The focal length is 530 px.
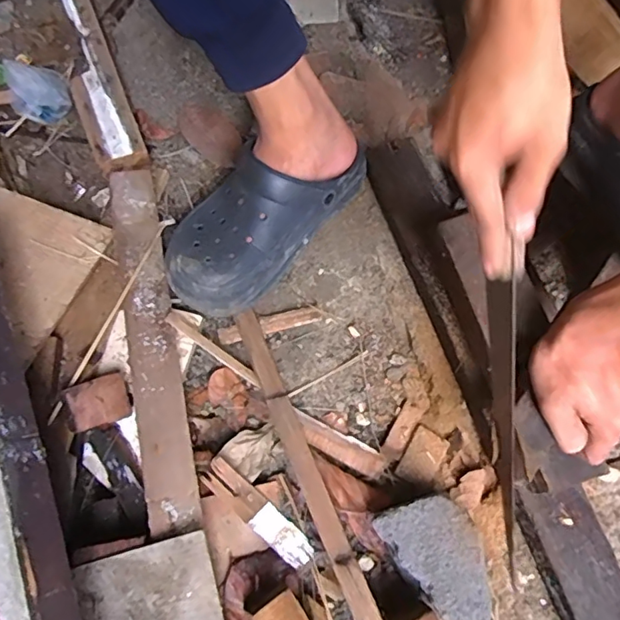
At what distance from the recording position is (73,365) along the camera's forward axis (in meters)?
0.520

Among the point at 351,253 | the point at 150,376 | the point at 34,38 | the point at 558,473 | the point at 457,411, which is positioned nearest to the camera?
the point at 558,473

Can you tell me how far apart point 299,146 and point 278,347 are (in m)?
0.209

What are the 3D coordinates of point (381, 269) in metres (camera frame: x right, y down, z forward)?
(0.081, -0.046, 0.613)

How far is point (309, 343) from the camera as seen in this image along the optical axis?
58.3 centimetres

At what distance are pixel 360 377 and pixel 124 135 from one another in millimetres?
382

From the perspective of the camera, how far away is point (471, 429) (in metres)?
0.565

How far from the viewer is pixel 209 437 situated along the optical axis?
53.9 cm

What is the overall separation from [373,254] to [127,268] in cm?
27.1

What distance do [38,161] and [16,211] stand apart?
0.110 m

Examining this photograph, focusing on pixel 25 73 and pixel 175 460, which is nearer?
pixel 175 460

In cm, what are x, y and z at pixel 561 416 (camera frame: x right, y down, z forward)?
(18.8, 8.0, 40.1)

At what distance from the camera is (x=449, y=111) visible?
33.1 cm

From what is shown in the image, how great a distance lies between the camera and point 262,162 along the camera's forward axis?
0.532m

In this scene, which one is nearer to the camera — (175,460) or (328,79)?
(175,460)

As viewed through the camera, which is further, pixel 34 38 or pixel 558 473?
pixel 34 38

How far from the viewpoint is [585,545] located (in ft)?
1.581

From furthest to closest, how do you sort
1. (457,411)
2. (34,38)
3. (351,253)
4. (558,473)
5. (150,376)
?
(34,38)
(351,253)
(457,411)
(150,376)
(558,473)

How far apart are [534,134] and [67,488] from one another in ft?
1.452

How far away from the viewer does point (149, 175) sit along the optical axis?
587 millimetres

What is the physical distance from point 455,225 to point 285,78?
20.9 cm

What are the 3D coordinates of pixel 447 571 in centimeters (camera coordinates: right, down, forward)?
(11.8, 22.5, 46.0)

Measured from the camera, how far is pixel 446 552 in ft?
1.530
